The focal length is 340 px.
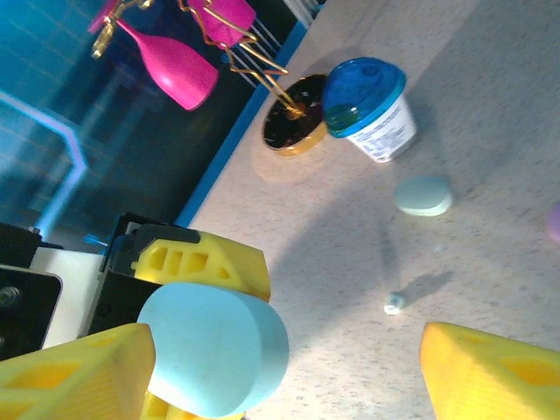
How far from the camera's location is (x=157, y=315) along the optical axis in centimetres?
12.5

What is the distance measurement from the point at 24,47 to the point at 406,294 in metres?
0.640

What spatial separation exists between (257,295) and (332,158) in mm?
400

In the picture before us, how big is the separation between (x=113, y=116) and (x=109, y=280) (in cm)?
54.3

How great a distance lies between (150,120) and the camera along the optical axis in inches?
25.87

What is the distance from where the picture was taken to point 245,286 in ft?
0.425

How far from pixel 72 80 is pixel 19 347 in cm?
56.3

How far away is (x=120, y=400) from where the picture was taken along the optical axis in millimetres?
76

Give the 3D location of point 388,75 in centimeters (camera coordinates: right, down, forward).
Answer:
(11.3, -14.5, 35.7)

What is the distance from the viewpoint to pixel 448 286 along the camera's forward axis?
329mm

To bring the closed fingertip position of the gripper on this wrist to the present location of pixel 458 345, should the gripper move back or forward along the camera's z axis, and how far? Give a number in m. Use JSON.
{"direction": "back", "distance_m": 0.018}

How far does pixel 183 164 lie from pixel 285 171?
0.270 m

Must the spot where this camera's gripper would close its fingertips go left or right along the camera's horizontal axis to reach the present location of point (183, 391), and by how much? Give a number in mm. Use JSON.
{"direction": "left", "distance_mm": 33}

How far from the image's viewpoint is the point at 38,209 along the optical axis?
58.8cm

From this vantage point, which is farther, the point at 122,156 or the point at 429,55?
the point at 122,156

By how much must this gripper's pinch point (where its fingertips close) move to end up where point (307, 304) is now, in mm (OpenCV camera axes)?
(31, 79, 331)

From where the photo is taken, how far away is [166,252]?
154mm

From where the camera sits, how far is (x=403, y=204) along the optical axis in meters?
0.373

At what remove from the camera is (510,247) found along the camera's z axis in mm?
309

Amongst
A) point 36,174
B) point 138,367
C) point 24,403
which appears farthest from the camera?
point 36,174

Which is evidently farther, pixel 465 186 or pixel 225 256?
pixel 465 186

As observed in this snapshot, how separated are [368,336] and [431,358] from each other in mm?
291

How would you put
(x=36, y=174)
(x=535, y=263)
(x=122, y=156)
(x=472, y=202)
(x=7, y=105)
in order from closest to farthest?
(x=535, y=263)
(x=472, y=202)
(x=7, y=105)
(x=36, y=174)
(x=122, y=156)

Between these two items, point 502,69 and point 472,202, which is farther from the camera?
point 502,69

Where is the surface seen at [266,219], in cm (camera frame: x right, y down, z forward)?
(-2.4, 0.9, 54.4)

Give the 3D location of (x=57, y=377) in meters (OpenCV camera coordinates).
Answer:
(-0.048, 0.035, 0.072)

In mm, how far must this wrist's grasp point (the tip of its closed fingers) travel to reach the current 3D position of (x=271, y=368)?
21
